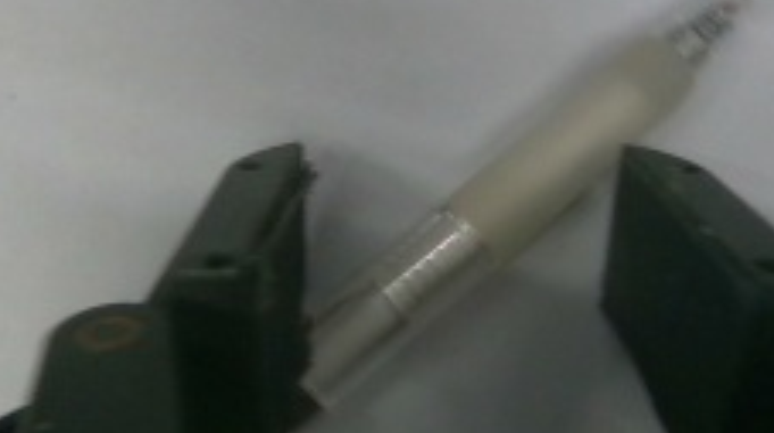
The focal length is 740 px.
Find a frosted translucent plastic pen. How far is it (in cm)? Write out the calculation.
Position in the image: (492, 216)
Opposite edges: (496, 160), (547, 220)
Size in the image = sqrt((547 - 496)**2 + (220 - 160)**2) = 79 px
Real size ~ 1.2 cm
Distance = focal length * real size / size in the image = 740 * 1.2 / 79 = 11.2 cm
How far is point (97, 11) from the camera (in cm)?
11.6
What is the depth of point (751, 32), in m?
0.115
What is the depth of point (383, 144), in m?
0.113
